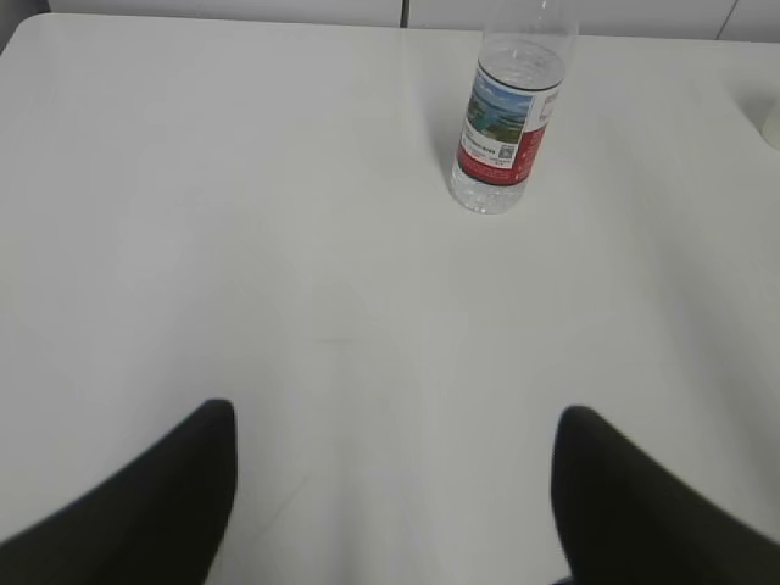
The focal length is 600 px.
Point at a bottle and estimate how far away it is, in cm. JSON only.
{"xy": [507, 116], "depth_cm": 41.6}
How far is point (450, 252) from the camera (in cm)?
45.4
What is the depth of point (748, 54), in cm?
70.7
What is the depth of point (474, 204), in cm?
48.1
